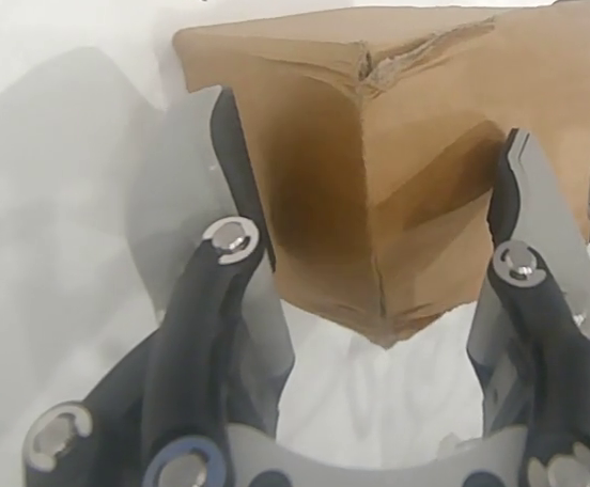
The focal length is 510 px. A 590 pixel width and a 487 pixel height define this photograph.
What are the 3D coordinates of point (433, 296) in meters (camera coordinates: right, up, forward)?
(0.034, -0.013, 0.129)

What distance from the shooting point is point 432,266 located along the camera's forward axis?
12.5 cm

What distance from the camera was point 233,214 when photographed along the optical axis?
10.4 cm

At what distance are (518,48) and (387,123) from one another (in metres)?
0.044

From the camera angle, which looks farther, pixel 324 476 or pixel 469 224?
pixel 469 224

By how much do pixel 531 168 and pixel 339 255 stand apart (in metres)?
0.049

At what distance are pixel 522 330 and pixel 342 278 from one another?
5.1 centimetres

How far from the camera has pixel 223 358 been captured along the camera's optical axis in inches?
3.32

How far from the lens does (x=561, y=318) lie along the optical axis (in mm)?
80

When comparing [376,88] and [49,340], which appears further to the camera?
[49,340]

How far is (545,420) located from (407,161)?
0.060 m

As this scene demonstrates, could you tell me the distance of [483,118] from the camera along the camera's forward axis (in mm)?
117

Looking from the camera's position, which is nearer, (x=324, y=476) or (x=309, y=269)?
(x=324, y=476)

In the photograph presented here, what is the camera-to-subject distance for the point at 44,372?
16.3 cm

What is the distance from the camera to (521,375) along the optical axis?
0.080 meters

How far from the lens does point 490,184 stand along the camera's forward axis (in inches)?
4.97

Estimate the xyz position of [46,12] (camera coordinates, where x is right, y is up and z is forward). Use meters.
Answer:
(-0.064, 0.059, 0.132)

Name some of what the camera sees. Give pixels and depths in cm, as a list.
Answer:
- carton (404, 113): 10.6 cm
